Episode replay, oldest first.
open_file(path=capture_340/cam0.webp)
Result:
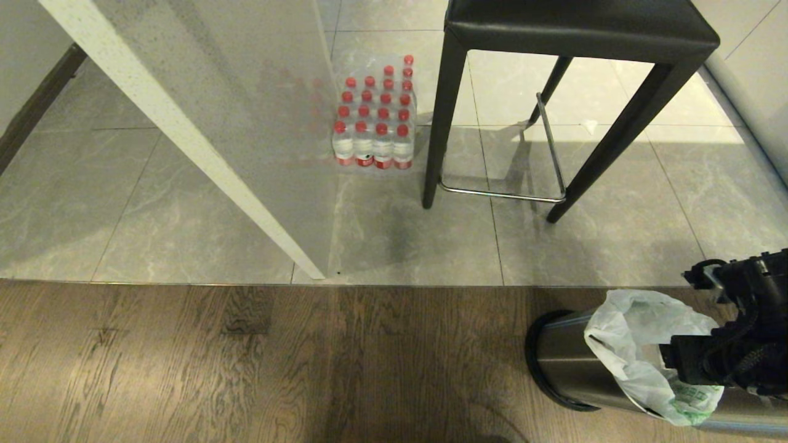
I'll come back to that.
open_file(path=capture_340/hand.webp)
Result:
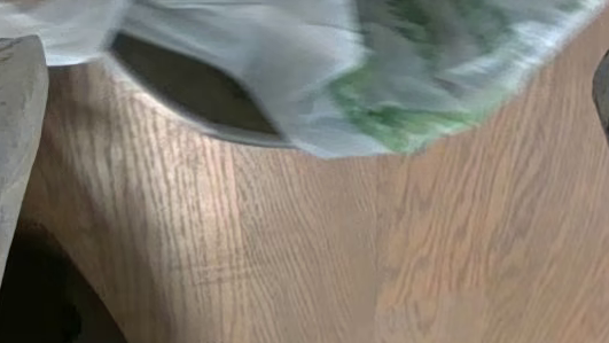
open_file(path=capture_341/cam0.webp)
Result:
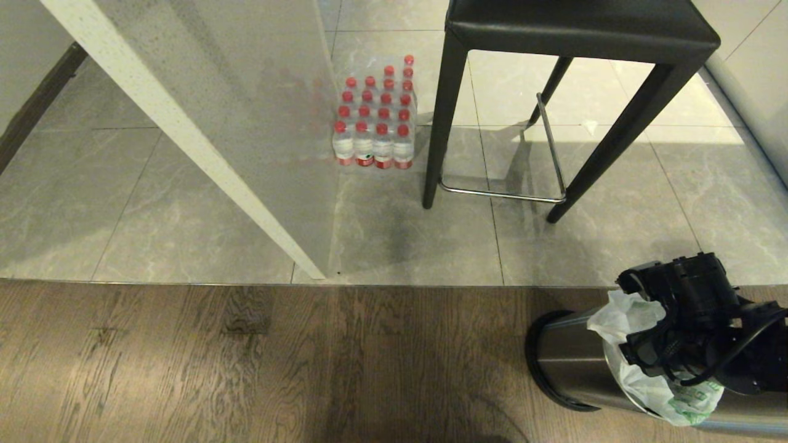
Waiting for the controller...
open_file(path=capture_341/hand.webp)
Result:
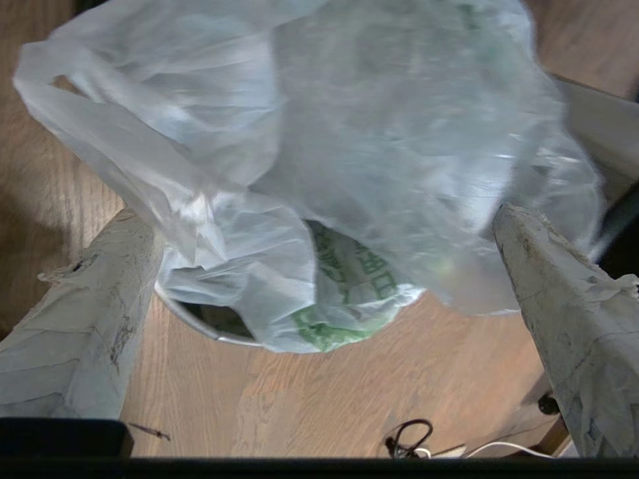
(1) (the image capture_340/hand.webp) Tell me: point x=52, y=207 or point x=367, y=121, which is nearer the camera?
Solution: point x=367, y=121
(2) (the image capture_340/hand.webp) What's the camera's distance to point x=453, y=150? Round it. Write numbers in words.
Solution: seventy-three centimetres
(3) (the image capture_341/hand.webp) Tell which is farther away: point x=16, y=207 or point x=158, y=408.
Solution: point x=158, y=408
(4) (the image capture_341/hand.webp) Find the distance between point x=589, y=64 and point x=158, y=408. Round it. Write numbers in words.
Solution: eighty-seven centimetres
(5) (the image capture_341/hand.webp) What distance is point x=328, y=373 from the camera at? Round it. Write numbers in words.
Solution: eighty-six centimetres
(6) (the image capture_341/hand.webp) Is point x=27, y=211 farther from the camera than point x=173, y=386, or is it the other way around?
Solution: point x=173, y=386
